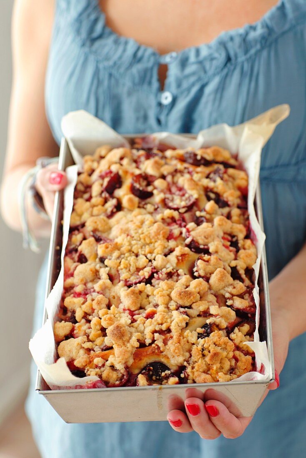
**Question:** What's the biggest dimension of the bracelet at pixel (33, 200)?
**Answer:** Roughly 4.1 inches

**Question:** Quick check: the metal baking tin wider than 4 inches? True or false?
**Answer:** True

**Question:** how wide the plum slice at pixel (155, 372) is?
**Answer:** Roughly 1.0 inches

**Question:** Which is nearer in depth, the parchment paper lining or the metal baking tin?
**Answer:** The metal baking tin

**Question:** Kindly provide the distance between the bracelet at pixel (33, 200) and the crumble cake at pixel (159, 269).
**Answer:** Roughly 9.1 inches

**Question:** Does the crumble cake measure less than 3.2 inches from side to side? True or false?
**Answer:** False

**Question:** I want to know how far the crumble cake is from the camera.
**Answer:** Roughly 26.5 inches

**Question:** Depth estimate for the bracelet at pixel (33, 200), please.
**Answer:** Roughly 33.3 inches

